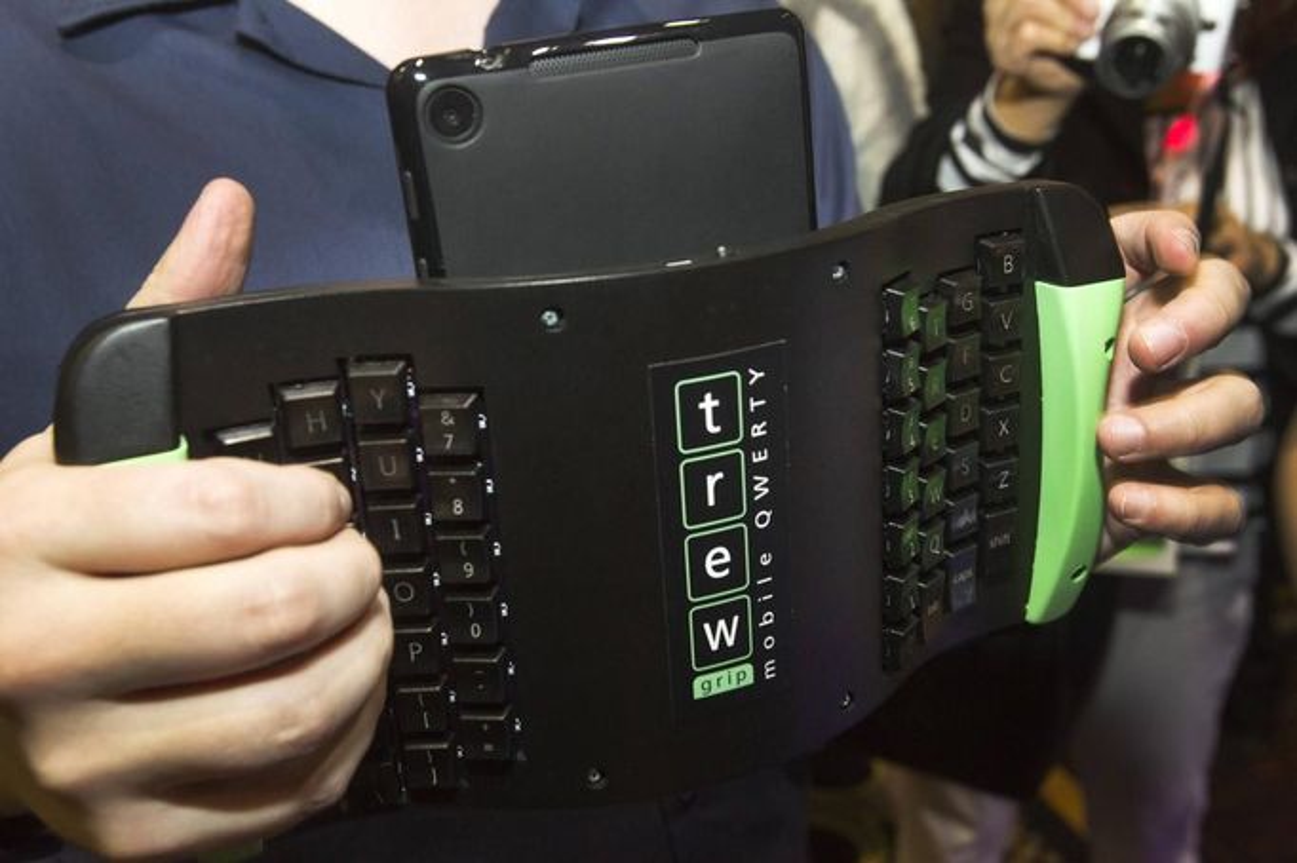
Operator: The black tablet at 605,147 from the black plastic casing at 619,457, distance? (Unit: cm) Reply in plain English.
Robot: The estimated distance from the black plastic casing at 619,457 to the black tablet at 605,147 is 8.6 cm.
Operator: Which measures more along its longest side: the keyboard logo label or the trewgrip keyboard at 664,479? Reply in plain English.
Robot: Measured along its longest side, the larger of the keyboard logo label and the trewgrip keyboard at 664,479 is the trewgrip keyboard.
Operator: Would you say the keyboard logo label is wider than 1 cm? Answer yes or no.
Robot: Yes.
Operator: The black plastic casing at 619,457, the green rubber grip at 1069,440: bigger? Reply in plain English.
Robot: Judging true size, the larger of the black plastic casing at 619,457 and the green rubber grip at 1069,440 is the black plastic casing.
